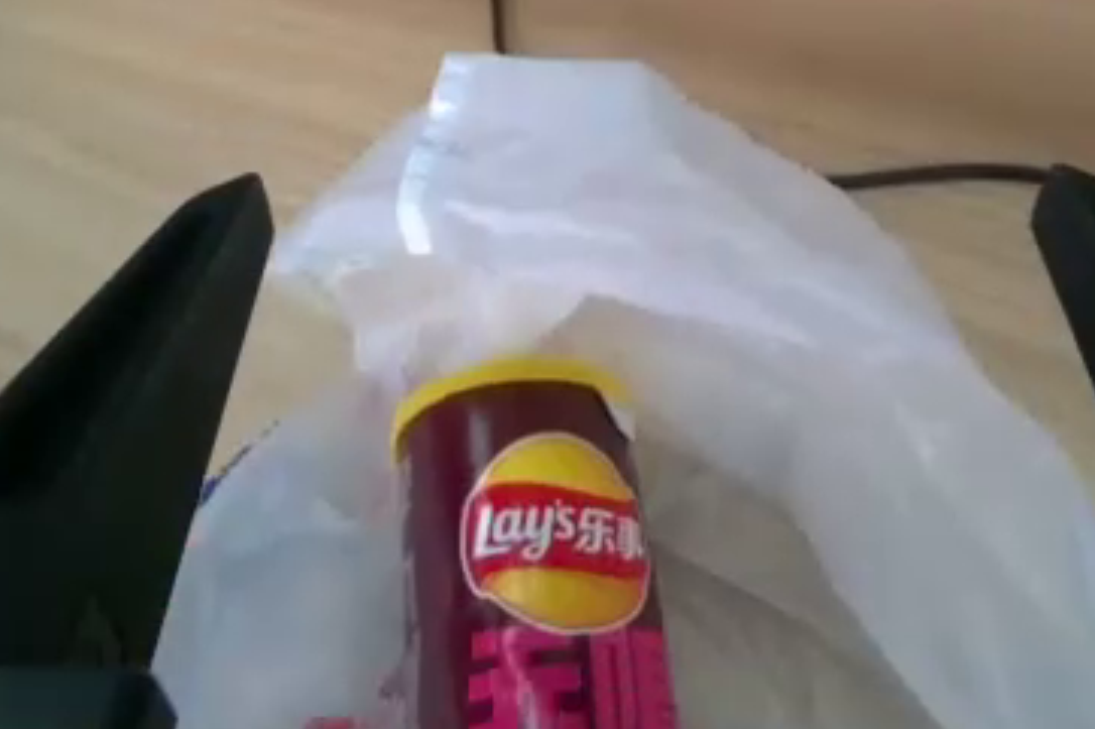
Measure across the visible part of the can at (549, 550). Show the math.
Physical size ≈ 5.4 cm
Edge pixels: (407, 556), (646, 546)
Size in pixels = √((646 - 407)² + (556 - 546)²) = 239 px
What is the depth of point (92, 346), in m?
0.09
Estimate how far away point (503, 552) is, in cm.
21.3
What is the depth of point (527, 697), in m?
0.20
